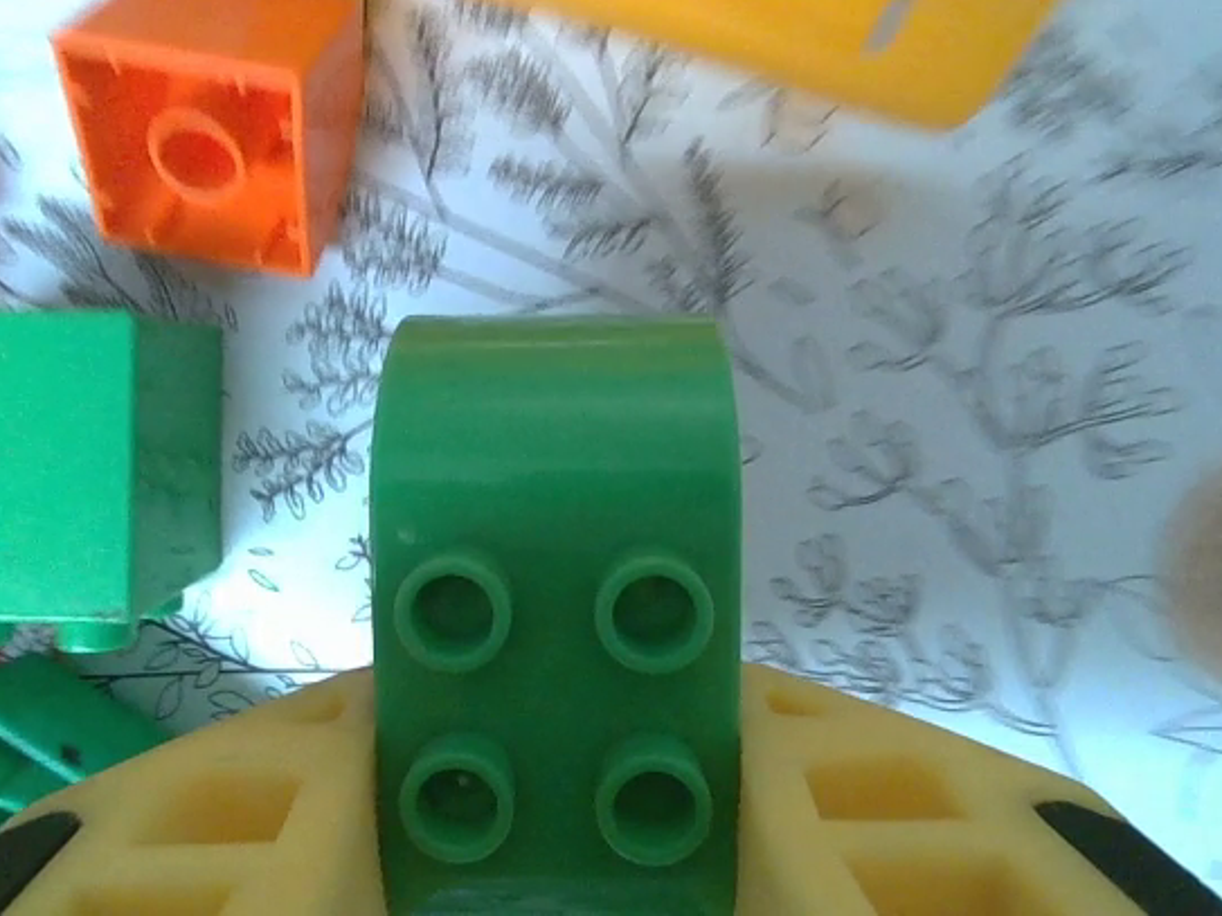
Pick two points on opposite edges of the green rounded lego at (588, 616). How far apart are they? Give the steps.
Physical size: about 3.1 cm
Edge pixels: (374, 616), (739, 616)
Size in the image = 739 - 374 = 365 px
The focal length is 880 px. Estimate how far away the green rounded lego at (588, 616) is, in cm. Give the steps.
Distance = focal length * physical size / size in the image = 880 * 3.1 / 365 = 7.5 cm
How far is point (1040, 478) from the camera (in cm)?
13.9
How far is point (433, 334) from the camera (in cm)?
8.4
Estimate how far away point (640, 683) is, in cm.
7.3
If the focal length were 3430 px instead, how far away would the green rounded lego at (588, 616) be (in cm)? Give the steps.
Distance = focal length * physical size / size in the image = 3430 * 3.1 / 365 = 29.1 cm
